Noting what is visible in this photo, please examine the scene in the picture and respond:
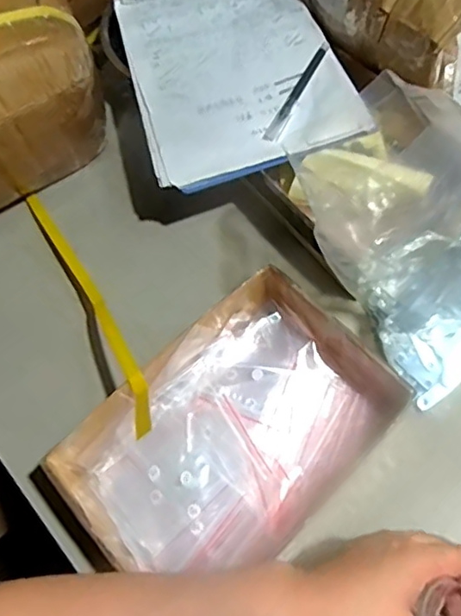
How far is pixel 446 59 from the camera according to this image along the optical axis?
0.56 m

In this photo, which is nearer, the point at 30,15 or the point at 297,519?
the point at 297,519

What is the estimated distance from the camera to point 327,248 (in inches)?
18.87

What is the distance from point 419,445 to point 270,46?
440mm

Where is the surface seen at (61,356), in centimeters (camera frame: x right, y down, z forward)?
(-17.5, 4.9, 64.5)

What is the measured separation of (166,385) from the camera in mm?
538

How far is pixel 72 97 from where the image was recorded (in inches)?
22.27

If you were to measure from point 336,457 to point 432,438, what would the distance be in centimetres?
9.1

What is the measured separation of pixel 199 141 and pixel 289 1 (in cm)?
22.6

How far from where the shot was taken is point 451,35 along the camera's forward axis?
1.740ft

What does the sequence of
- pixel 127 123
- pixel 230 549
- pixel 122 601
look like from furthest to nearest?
pixel 127 123 > pixel 230 549 > pixel 122 601

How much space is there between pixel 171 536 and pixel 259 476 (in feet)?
0.27

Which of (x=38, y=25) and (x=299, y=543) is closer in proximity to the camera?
(x=299, y=543)

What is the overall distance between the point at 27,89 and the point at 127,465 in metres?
0.35

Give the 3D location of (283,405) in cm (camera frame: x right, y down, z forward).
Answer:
(4.8, 8.4, 52.0)

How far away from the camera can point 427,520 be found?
49.3 centimetres

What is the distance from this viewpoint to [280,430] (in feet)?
1.68

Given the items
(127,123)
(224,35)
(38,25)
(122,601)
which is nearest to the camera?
(122,601)

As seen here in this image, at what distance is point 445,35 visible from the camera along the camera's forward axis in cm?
53.0

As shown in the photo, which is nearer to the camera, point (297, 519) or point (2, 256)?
point (297, 519)

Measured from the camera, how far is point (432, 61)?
0.55 meters

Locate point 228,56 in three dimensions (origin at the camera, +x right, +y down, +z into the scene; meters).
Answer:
(-0.001, -0.277, 0.631)

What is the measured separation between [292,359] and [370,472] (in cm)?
11.8
